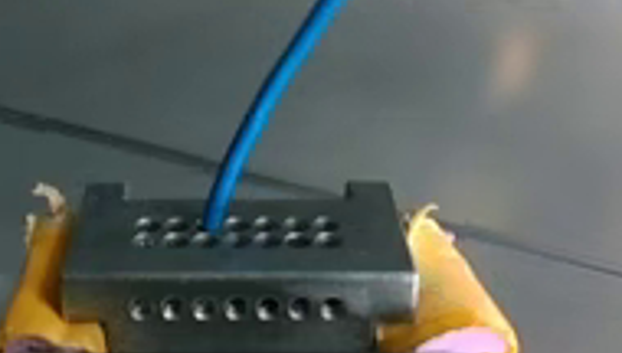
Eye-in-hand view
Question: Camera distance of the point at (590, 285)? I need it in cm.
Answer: 26.4

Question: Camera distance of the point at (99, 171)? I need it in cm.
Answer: 28.5

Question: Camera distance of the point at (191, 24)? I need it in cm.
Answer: 26.6

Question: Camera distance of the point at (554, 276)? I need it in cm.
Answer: 26.5

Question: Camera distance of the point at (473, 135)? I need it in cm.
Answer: 25.9

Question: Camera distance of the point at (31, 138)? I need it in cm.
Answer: 28.6

